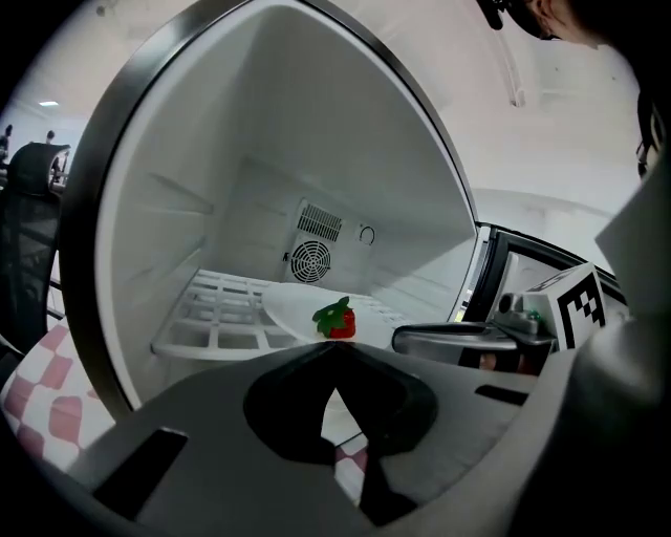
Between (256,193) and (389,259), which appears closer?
(256,193)

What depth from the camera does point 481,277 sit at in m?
0.204

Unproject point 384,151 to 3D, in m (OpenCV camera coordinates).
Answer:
(0.045, -0.105, 0.122)

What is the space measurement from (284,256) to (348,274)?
0.496 feet

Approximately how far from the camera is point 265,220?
22.9 centimetres

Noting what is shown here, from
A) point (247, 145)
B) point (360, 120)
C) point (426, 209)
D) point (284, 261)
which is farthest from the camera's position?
point (284, 261)

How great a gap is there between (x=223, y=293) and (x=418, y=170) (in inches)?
9.38

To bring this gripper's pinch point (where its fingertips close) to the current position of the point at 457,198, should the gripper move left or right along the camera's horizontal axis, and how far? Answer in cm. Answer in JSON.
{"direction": "right", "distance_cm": 13.4}

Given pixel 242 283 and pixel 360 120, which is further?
pixel 242 283

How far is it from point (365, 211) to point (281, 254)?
0.597 feet

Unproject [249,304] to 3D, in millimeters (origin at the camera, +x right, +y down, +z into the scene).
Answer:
(-89, 39, 150)

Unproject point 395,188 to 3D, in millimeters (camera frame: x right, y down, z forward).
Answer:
(76, -99, 181)

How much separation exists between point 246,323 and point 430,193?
236 millimetres

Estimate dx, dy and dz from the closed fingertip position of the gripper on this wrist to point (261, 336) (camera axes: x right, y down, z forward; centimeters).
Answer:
(-6.6, 0.2, 0.2)

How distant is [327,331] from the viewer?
0.473ft

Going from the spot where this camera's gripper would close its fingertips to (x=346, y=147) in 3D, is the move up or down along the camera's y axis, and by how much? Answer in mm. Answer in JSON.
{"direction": "up", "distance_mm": 169}

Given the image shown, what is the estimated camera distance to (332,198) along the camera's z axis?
278 millimetres

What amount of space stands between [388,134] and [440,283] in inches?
10.19

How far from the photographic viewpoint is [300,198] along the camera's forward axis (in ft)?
0.814

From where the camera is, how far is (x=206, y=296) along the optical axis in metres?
0.129

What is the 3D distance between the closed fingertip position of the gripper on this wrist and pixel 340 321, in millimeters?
34

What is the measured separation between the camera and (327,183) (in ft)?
0.747

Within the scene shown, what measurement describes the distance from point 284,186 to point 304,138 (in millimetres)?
108

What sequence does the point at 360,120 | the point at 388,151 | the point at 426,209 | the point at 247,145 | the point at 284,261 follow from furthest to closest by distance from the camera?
the point at 284,261 > the point at 426,209 > the point at 247,145 > the point at 388,151 > the point at 360,120

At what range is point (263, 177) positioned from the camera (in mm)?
207

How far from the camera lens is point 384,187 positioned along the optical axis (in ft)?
0.619

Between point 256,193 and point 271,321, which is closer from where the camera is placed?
point 271,321
